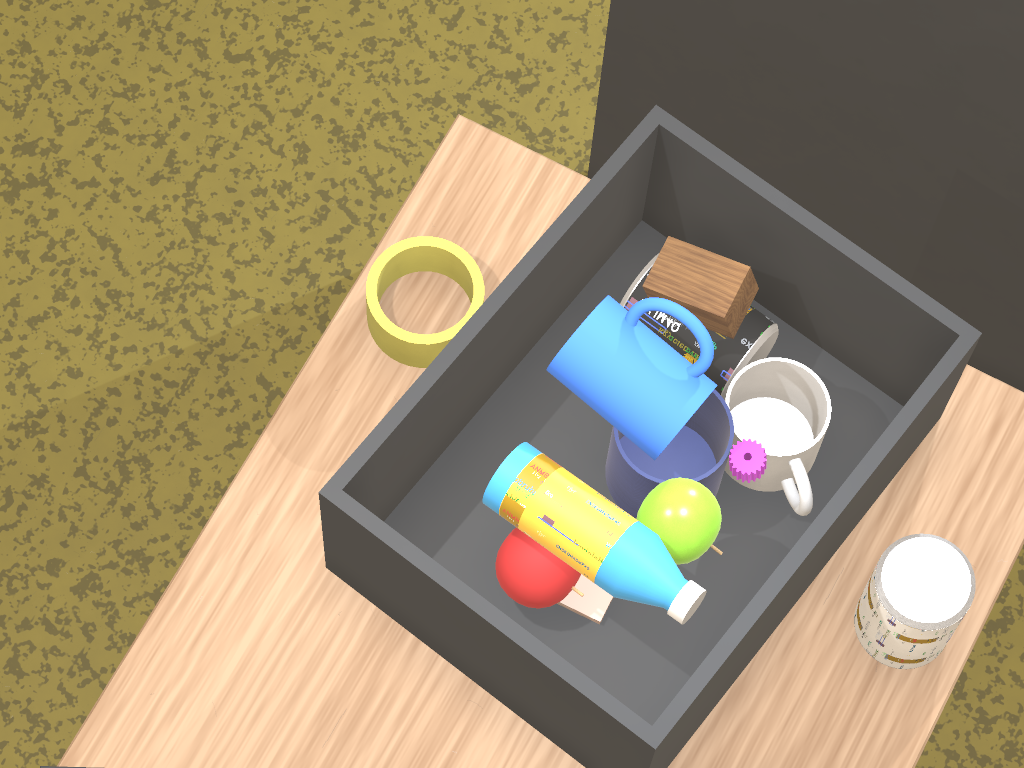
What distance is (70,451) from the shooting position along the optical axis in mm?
2887

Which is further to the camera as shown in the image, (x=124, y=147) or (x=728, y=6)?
(x=124, y=147)

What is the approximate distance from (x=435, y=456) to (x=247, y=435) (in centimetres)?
83.4

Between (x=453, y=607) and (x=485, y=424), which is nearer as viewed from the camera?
(x=453, y=607)

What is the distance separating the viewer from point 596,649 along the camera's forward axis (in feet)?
6.742

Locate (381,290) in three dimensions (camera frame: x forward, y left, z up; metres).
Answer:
(2.152, 0.104, 0.075)

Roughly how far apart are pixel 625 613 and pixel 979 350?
964 millimetres

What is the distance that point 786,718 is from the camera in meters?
2.042

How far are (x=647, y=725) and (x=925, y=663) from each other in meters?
0.293

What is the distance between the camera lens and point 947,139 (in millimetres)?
2571

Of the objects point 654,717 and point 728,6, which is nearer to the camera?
point 654,717

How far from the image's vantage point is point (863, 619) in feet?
6.665

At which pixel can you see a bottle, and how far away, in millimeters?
[589,533], 1930 millimeters

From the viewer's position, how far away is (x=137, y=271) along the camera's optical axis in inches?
116.90

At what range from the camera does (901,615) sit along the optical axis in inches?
77.23

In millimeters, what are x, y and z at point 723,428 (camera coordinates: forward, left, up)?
(2053, -161, -34)

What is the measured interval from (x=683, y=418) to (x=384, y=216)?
110.1 cm

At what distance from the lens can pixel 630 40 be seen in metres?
2.711

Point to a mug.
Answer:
(636, 371)
